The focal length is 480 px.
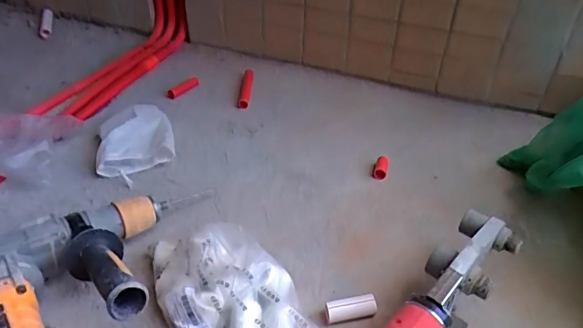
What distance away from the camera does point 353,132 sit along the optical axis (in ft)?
3.08

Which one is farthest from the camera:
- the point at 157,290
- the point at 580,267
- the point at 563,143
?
the point at 563,143

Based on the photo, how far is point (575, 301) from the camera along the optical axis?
609mm

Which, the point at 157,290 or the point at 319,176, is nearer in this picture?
the point at 157,290

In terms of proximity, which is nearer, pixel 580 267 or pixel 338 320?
pixel 338 320

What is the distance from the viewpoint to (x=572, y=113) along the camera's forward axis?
28.80 inches

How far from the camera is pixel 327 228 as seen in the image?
705 millimetres

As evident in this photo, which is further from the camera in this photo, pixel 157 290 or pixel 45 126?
pixel 45 126

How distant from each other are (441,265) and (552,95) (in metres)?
0.55

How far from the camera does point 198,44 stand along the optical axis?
1.06 metres

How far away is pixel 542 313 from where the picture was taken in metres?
0.59

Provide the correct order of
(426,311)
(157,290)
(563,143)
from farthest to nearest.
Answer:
(563,143)
(157,290)
(426,311)

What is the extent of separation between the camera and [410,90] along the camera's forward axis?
0.99m

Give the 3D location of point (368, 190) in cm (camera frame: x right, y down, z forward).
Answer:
(12.5, 4.4, 77.4)

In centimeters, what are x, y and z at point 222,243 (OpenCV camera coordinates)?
(-8.7, 9.9, 59.6)

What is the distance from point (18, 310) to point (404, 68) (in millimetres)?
797

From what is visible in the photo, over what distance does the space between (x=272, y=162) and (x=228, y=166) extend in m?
0.08

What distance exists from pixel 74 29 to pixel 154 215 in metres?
0.69

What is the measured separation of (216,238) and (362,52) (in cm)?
56.2

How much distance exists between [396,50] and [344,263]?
19.58 inches

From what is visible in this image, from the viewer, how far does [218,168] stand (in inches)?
30.44

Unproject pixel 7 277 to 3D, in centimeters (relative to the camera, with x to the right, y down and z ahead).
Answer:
(-30.0, 12.0, 50.3)

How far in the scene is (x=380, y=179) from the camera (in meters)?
0.79
